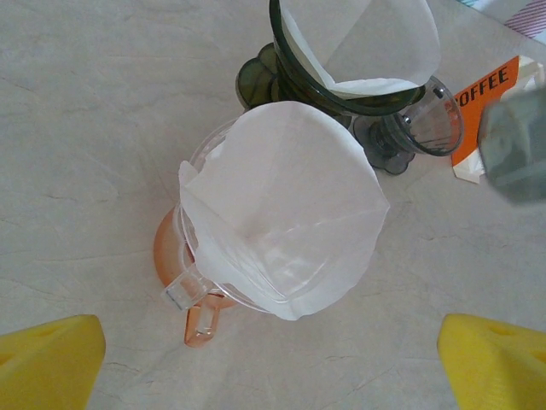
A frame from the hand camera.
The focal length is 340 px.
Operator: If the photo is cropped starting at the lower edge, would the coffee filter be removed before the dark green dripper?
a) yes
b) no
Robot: a)
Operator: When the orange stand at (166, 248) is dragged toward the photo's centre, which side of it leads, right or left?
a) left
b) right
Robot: b)
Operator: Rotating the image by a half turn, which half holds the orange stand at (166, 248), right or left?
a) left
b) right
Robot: b)
